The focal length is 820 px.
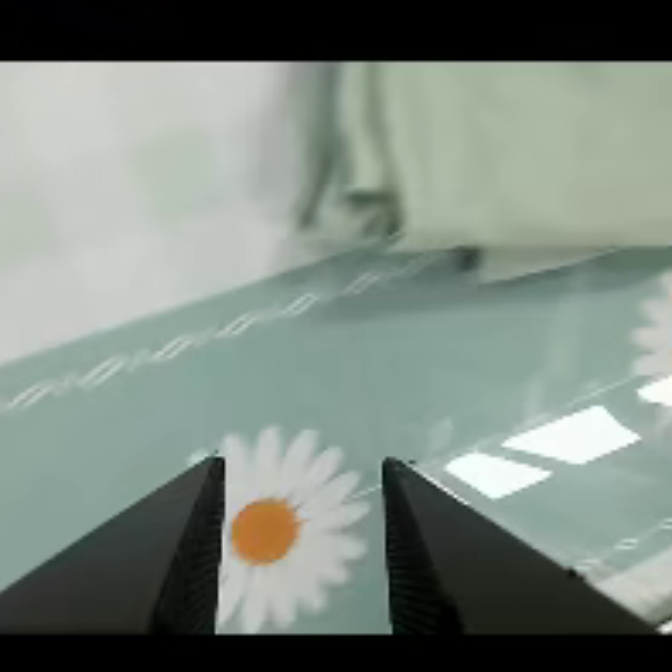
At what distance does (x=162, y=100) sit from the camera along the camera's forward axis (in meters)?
0.365

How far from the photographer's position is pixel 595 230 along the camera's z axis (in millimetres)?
467

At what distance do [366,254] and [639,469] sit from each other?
0.236m

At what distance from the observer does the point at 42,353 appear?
14.18 inches

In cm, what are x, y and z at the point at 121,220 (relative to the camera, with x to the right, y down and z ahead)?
(-9.6, -5.2, 36.5)

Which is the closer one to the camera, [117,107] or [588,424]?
[117,107]

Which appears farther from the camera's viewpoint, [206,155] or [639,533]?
[639,533]

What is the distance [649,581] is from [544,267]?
0.767 feet

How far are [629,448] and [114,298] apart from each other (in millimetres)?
327

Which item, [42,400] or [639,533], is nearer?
[42,400]

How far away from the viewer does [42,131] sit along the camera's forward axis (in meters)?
0.346

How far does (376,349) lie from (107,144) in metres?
0.167

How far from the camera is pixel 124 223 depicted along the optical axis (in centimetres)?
36.5

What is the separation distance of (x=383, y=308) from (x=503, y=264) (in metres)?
0.075

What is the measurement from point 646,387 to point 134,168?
331 millimetres

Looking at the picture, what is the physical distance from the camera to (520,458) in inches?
18.81

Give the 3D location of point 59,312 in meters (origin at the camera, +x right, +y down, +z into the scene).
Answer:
(-0.122, -0.011, 0.360)

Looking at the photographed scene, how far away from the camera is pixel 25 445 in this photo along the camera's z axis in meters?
0.364

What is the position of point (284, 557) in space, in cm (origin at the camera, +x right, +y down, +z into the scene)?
(-2.7, 11.7, 42.8)

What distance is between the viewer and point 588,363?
0.486m

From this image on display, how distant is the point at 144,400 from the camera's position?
1.255 ft
